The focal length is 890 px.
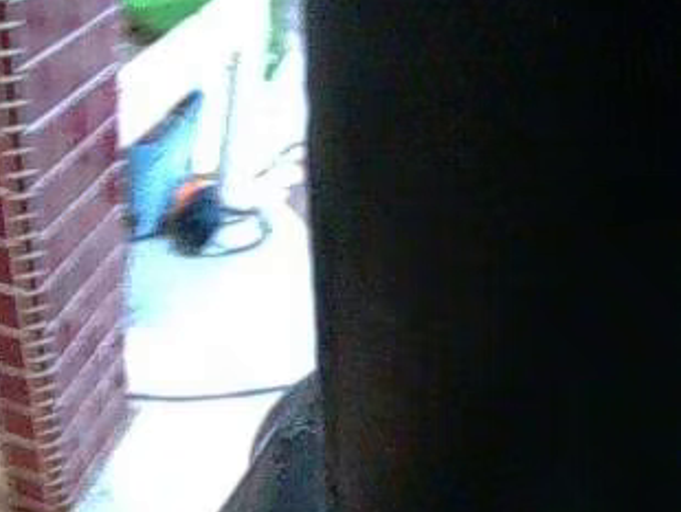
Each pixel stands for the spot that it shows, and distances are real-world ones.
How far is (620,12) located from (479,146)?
10 mm

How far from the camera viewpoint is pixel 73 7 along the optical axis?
0.715m

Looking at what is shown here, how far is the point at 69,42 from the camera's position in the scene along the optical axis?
0.723 meters

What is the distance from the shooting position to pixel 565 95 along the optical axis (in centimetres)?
4.9

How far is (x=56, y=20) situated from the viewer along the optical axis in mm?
695

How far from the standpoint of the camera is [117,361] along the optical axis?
99.2cm

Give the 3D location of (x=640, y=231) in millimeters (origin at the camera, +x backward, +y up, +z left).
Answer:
(-50, 1, -17)

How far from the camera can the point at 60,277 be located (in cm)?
81.7

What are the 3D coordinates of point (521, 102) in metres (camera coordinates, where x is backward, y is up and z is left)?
(-0.050, 0.009, -0.010)

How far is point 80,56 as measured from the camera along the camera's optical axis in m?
0.744

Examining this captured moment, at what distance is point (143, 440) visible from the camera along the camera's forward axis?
3.493ft

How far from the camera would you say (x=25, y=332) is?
80.0 cm

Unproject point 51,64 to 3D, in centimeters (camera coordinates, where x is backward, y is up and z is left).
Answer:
(-70.6, 14.4, 21.9)

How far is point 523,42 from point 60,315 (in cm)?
83.3
